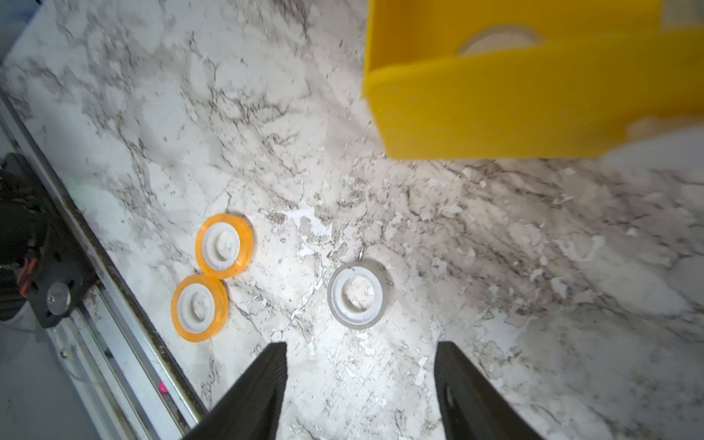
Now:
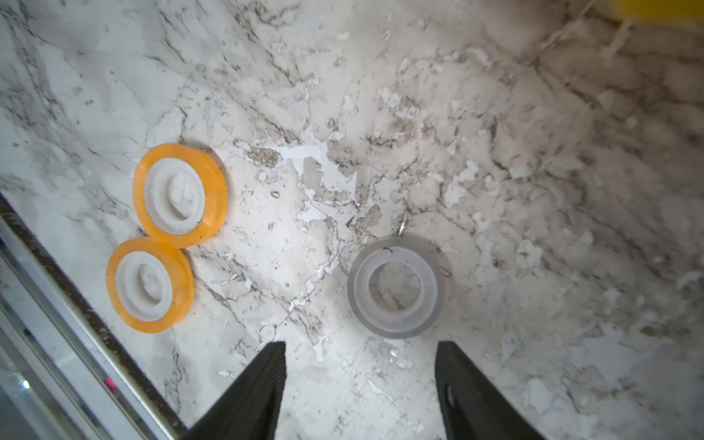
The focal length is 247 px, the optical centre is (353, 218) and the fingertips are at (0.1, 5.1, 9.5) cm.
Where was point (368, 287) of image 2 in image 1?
[341, 296]
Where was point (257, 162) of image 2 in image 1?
[272, 221]
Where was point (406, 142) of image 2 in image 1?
[359, 203]
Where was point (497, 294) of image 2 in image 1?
[423, 295]
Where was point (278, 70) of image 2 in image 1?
[285, 168]
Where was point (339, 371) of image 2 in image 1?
[326, 362]
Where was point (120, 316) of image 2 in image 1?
[176, 331]
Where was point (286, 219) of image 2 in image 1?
[289, 255]
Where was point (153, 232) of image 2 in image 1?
[205, 269]
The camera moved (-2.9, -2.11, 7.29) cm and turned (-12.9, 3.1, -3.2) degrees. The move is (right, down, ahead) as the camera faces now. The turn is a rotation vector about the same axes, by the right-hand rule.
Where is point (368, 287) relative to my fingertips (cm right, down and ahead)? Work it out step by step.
Match in image 1: (341, 296)
Lens distortion: small
Corrected for the turn = (341, 296) rotated by (12.9, -3.1, 3.2) degrees = (326, 237)
Parallax in y = 237 - 287 = -50 px
Pixels from centre = 237 - 218 = 19 px
Depth = (focal length * move down - pixels from centre * move ahead) / parallax = (247 * (-2.11) - 19 * 7.29) / (-50) = (-521.17 - 138.51) / (-50) = -659.68 / (-50) = 13.2 cm
Right of the camera: about 0.8 cm
Down from the camera: about 3.5 cm
Offset = (right, down, depth) - fingertips = (0.8, 3.5, 13.2) - (0.1, 5.1, 9.5) = (0.7, -1.6, 3.7) cm
Would closing now pinch that exact spot? no
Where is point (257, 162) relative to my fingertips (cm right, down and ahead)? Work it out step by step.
Match in image 1: (272, 221)
Lens distortion: small
Corrected for the turn = (272, 221) rotated by (12.9, -3.1, 3.2) degrees = (256, 159)
Parallax in y = 159 - 162 = -3 px, too small to triangulate
Depth: about 13.3 cm
Right of the camera: about -5.2 cm
Down from the camera: about -2.8 cm
Offset = (right, down, depth) - fingertips = (-5.2, -2.8, 13.3) - (0.1, 5.1, 9.5) = (-5.3, -7.9, 3.8) cm
Would closing now pinch that exact spot? no
